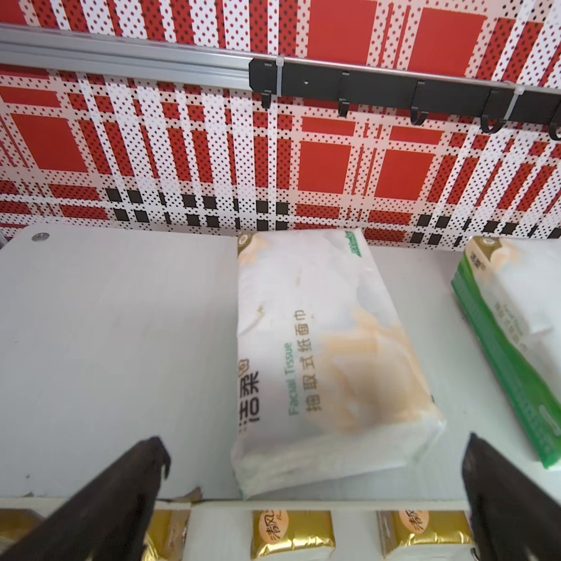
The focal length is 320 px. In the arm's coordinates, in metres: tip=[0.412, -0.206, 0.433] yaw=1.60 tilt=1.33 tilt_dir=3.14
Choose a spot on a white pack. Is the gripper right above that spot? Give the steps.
White pack: pixel (339, 413)
Where the gripper would land: (291, 527)
Gap right in the image ≈ 0.015 m
Gap up in the image ≈ 0.023 m
Image right, in the arm's axes = (cos(yaw), sin(yaw)) = (cos(1.60), sin(1.60)) = (-0.029, 1.000)
Image up, in the arm's axes = (-sin(yaw), cos(yaw)) = (-1.000, -0.029)
Move = gap right × image right + gap up × image up = 0.015 × (-0.029, 1.000) + 0.023 × (-1.000, -0.029) = (-0.023, 0.014) m
New position = tip + move = (0.412, -0.206) + (-0.023, 0.014) = (0.389, -0.192) m
Length of the move = √((-0.023)² + 0.014²) = 0.027 m
Lined up (within 0.02 m)? 0.027 ≥ 0.02, so no
